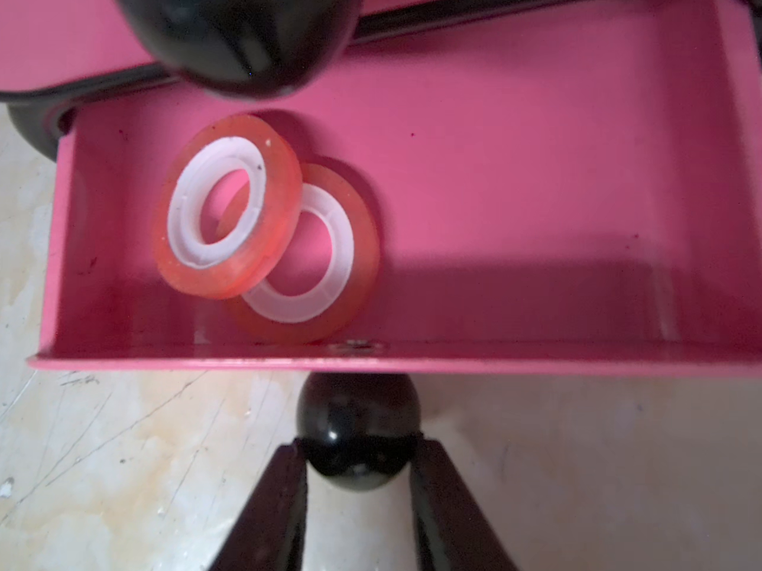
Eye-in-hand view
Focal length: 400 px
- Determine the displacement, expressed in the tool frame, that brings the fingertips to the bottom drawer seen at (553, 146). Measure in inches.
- Shift 2.1 in to the right, 2.5 in up and 1.8 in forward.
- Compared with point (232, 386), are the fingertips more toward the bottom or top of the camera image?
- The fingertips are closer to the bottom edge than point (232, 386).
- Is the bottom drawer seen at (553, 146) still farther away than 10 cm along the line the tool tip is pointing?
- no
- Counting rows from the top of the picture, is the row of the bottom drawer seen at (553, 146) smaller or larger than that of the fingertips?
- The row number is smaller for the bottom drawer seen at (553, 146).
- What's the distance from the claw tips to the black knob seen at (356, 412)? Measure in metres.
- My estimate: 0.018 m.
